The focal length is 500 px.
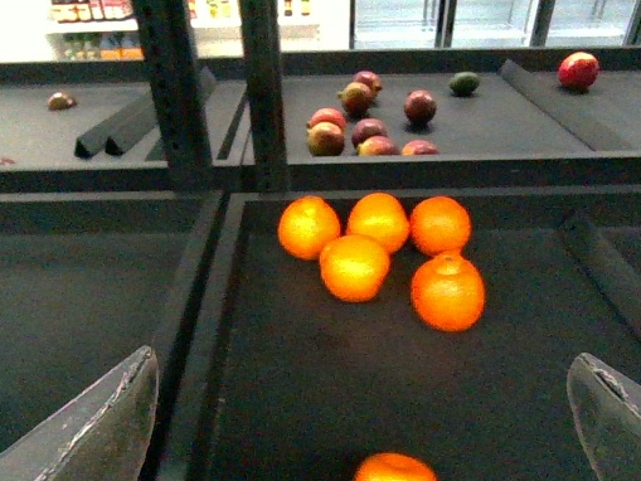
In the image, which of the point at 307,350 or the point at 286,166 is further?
the point at 286,166

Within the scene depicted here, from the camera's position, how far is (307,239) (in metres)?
0.733

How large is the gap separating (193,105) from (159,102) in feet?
0.163

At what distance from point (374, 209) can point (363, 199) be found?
0.139 ft

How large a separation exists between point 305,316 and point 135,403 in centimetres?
58.2

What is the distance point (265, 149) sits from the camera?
780 millimetres

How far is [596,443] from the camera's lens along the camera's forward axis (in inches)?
3.53

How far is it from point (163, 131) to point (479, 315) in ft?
1.748

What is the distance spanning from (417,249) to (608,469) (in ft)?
2.317

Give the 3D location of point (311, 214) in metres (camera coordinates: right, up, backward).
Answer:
(-0.013, 0.038, -0.741)

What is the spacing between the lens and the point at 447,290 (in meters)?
0.608

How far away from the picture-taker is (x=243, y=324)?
658 mm

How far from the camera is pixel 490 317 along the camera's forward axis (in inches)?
25.89

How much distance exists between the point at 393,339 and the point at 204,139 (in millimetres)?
424

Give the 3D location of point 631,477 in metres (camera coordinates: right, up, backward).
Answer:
(0.051, -0.039, -0.081)

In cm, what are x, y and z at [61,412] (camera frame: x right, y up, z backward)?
(-4.1, -2.7, -7.8)

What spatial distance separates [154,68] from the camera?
71.6 cm

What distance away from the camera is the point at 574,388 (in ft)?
0.323

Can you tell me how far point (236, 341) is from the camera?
2.077 ft
